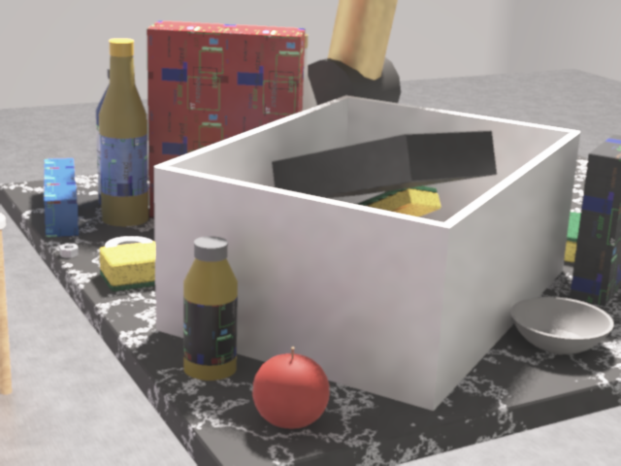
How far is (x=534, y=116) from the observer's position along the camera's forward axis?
576.8 cm

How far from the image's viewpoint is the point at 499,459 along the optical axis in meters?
2.420

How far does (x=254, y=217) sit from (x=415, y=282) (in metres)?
0.164

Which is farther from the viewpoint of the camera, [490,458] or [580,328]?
[490,458]

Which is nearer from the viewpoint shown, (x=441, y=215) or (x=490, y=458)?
(x=441, y=215)

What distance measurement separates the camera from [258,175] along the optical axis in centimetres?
115.6

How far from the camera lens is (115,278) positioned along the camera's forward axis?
1.134m

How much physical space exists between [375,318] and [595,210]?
337 mm

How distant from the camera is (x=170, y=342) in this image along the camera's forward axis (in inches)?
40.45

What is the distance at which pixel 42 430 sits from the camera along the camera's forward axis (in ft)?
8.081

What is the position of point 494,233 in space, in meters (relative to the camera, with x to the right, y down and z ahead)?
(0.171, 0.000, 0.976)

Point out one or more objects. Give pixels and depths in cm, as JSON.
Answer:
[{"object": "bottle", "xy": [123, 143], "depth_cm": 130.1}, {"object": "nut", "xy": [69, 250], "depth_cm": 122.4}]

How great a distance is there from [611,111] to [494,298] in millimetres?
5229

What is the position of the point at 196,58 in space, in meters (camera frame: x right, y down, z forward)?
(-0.141, -0.215, 1.295)

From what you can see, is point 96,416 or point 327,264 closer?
point 327,264

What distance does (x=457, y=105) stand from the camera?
5948mm

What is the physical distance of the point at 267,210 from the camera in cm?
94.6

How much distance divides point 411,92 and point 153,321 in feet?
17.358
